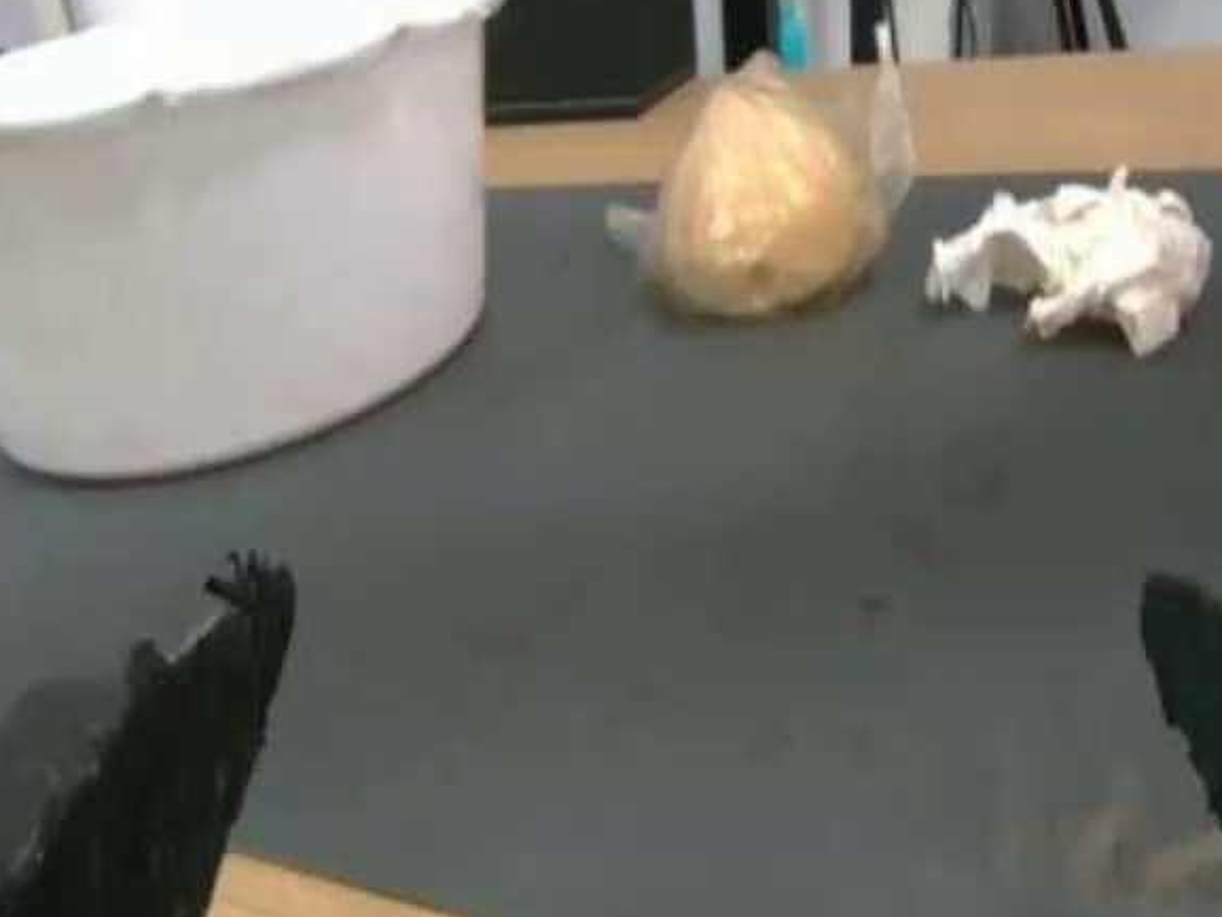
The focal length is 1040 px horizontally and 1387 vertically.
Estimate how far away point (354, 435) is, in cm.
37.0
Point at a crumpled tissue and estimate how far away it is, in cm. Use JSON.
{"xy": [1085, 253], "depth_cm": 34.1}
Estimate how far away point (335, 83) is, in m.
0.310
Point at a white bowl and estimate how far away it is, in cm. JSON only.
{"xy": [193, 240], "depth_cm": 30.7}
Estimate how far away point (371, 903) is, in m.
0.209
